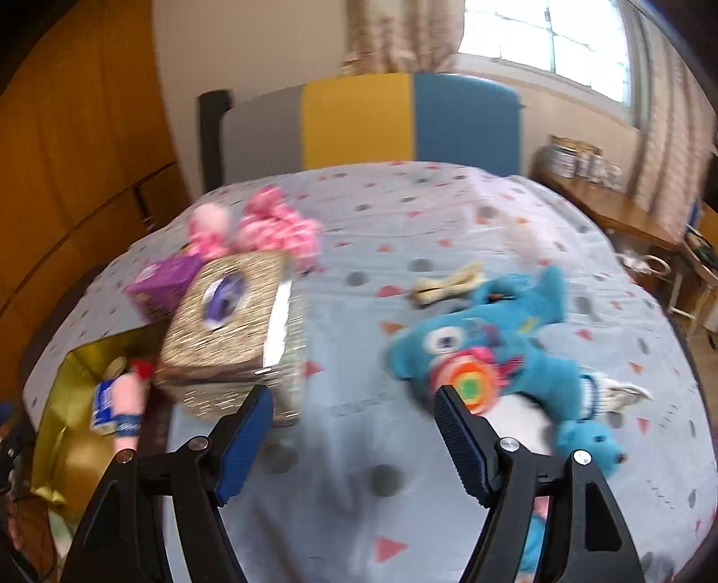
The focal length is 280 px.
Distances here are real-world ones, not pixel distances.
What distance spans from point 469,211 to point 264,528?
0.57m

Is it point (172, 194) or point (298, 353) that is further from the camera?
point (172, 194)

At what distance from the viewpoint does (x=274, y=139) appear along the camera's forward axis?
83.1 centimetres

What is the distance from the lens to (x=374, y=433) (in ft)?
0.79

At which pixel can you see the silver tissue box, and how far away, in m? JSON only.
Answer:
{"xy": [234, 332], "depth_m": 0.205}

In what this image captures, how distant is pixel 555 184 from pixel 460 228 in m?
0.70

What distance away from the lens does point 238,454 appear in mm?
74

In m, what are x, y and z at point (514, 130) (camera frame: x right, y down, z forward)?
(0.534, -0.605, 0.646)

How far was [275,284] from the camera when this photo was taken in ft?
0.81

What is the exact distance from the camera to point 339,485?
0.21 m

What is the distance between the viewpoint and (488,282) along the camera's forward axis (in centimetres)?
27.8

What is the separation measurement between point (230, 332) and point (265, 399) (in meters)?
0.12

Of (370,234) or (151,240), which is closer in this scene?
(370,234)

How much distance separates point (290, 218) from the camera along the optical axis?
360 mm

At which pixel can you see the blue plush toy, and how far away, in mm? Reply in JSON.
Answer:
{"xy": [502, 354], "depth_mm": 210}

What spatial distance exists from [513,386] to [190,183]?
5.664ft

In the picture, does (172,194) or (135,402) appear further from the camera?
(172,194)

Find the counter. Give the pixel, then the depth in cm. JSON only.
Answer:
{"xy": [404, 215], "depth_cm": 53.2}

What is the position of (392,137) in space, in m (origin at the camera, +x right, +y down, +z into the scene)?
(0.128, -0.569, 0.753)

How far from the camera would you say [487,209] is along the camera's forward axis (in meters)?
0.46
